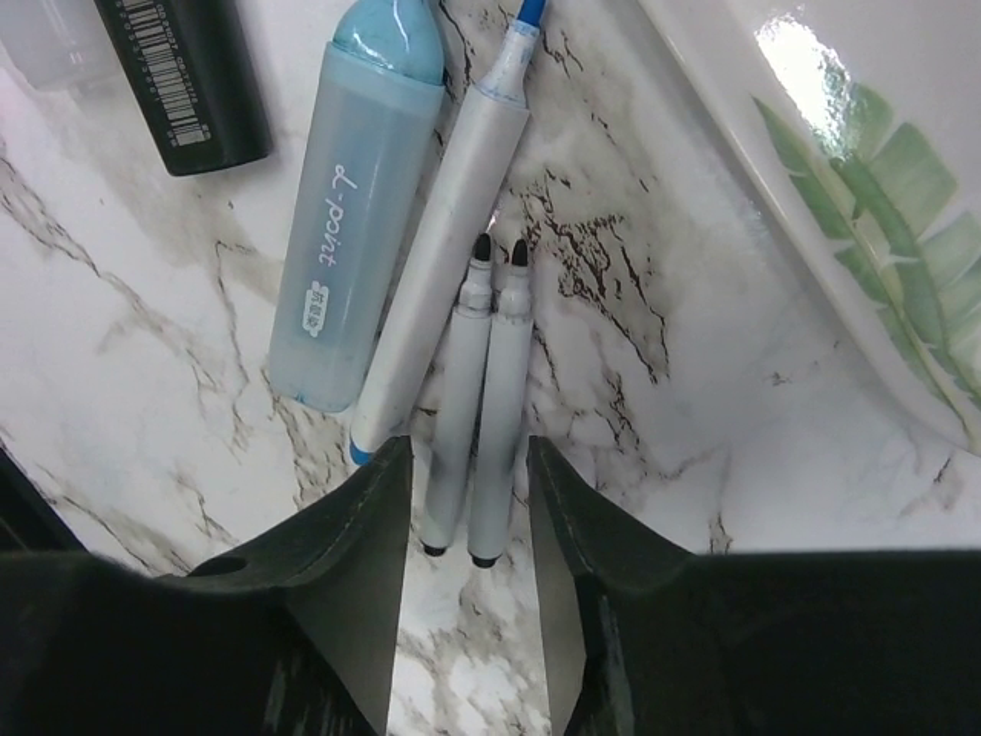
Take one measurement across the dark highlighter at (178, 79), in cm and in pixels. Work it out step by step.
Real size ≈ 2.4 cm
Edge pixels: (134, 92), (248, 60)
Size in pixels = √((248 − 134)² + (92 − 60)²) = 118 px
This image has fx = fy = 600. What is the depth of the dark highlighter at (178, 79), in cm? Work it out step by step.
Depth = focal length × real size / size in pixels = 600 × 2.4 / 118 = 12.2 cm
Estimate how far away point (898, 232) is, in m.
0.109
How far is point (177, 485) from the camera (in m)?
0.187
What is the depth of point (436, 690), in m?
0.202
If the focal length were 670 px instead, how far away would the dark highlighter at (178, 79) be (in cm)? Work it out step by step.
Depth = focal length × real size / size in pixels = 670 × 2.4 / 118 = 13.6 cm
